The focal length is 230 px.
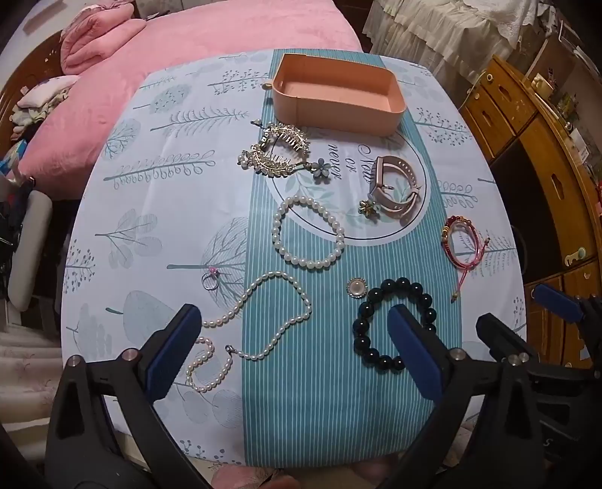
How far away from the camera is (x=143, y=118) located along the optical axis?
298 millimetres

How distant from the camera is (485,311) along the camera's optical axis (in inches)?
7.76

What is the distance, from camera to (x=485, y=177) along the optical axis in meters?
0.26

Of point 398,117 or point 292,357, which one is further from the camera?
point 398,117

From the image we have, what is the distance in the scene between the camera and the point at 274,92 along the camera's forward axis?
0.24 meters

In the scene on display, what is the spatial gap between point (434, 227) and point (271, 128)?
8.92 inches

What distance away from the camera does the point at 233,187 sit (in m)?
0.24

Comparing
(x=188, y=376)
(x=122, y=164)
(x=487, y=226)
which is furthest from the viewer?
(x=122, y=164)

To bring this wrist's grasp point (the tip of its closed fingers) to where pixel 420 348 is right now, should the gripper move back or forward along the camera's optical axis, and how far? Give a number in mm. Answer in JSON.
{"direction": "back", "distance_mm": 56}

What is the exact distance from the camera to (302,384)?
0.583ft

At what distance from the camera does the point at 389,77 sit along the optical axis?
0.28 meters

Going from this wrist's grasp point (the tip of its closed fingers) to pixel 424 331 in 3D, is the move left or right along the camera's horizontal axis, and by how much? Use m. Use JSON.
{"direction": "right", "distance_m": 0.055}

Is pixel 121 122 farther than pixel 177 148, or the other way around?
pixel 121 122

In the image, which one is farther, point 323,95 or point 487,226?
point 323,95

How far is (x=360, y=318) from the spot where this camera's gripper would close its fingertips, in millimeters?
93

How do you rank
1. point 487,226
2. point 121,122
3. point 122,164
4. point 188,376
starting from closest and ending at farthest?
point 188,376 → point 487,226 → point 122,164 → point 121,122

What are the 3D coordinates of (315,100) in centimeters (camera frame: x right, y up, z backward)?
(2.3, 15.8, -23.6)

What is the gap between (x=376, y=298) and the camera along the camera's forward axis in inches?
7.70

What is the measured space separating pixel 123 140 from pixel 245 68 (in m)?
0.25

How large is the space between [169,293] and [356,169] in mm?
245

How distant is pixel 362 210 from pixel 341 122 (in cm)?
12.3

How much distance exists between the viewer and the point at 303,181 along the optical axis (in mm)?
249

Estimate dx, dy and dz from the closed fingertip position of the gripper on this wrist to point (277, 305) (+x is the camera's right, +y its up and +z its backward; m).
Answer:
(-0.016, -0.028, -0.073)

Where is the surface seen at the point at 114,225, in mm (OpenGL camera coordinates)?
(-231, 14, -229)

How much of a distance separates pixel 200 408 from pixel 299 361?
0.11 meters

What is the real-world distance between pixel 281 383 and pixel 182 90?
0.46 meters

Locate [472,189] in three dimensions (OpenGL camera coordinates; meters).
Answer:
(0.252, 0.067, -0.254)
